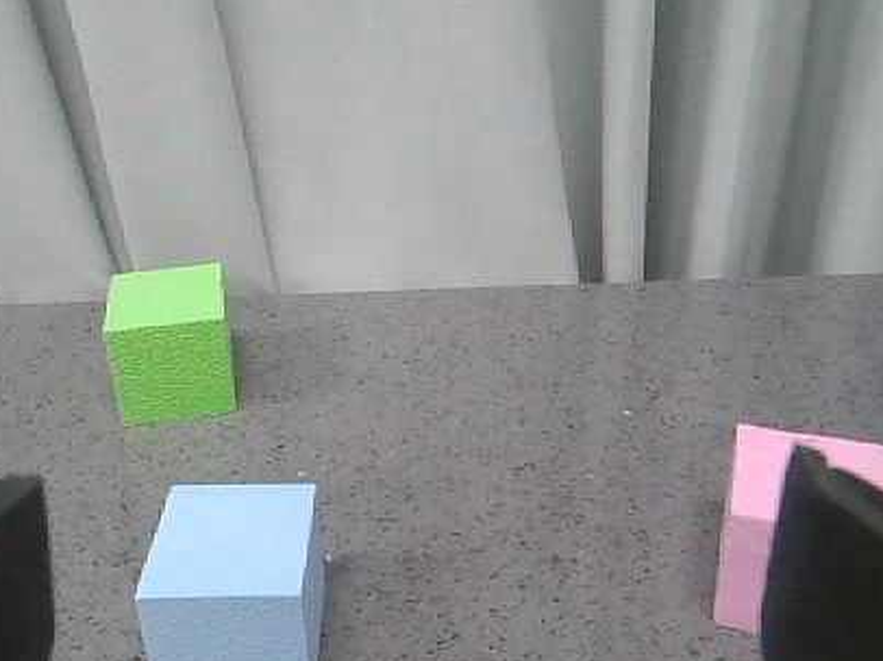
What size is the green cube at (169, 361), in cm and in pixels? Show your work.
Physical size ≈ 8.1 cm
Endpoints: (159, 271), (176, 418)
Apparent size = √((176 − 159)² + (418 − 271)²) = 148 px
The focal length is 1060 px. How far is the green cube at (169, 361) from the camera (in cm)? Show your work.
Depth = focal length × physical size / apparent size = 1060 × 8.1 / 148 = 58.0 cm
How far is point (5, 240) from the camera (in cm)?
66.8
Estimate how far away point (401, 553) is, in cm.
48.1
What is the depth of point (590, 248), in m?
0.698
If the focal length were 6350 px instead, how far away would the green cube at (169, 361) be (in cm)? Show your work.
Depth = focal length × physical size / apparent size = 6350 × 8.1 / 148 = 347.5 cm
